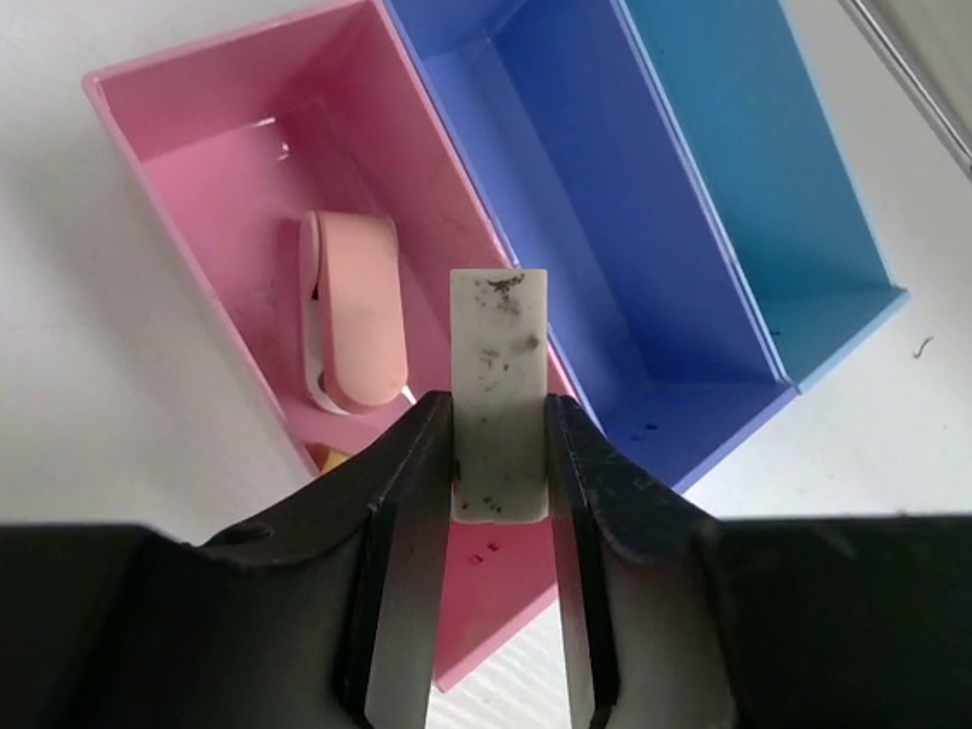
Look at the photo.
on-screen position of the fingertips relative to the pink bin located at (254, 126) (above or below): below
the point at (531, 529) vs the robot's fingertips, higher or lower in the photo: lower
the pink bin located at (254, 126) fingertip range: 14 centimeters
